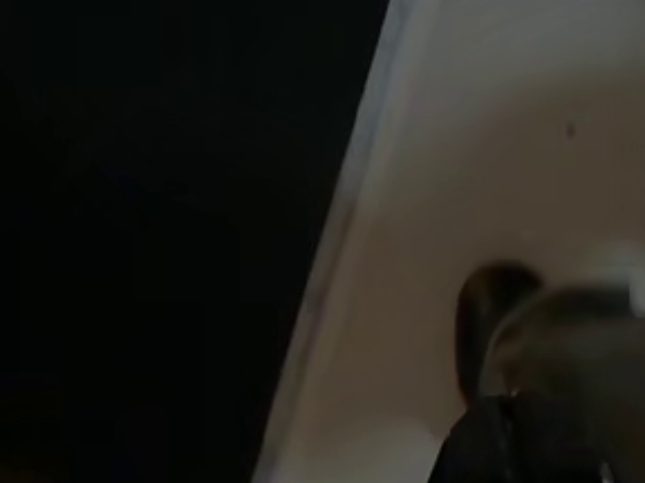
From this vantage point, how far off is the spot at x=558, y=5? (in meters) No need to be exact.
0.65
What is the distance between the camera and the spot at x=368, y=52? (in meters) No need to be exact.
0.65
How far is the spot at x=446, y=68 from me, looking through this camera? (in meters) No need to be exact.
0.66
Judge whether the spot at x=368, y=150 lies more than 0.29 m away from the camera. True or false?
True.
